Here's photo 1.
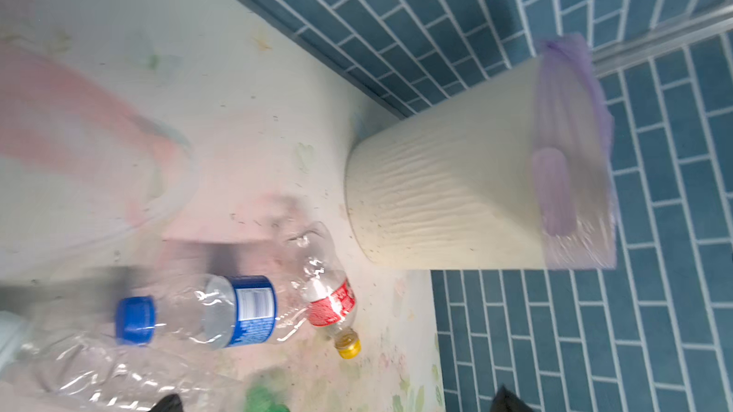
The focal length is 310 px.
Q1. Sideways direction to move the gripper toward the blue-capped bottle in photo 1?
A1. Left.

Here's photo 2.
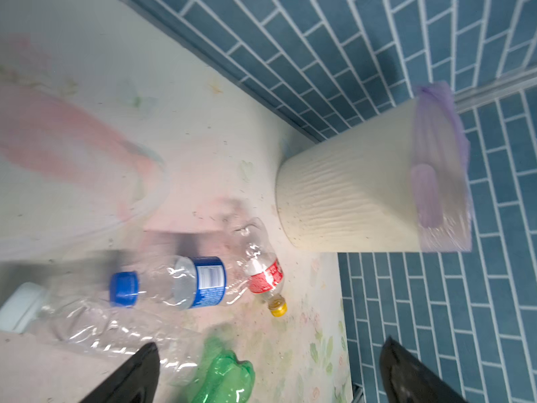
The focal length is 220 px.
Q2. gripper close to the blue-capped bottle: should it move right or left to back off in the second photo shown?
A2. Right.

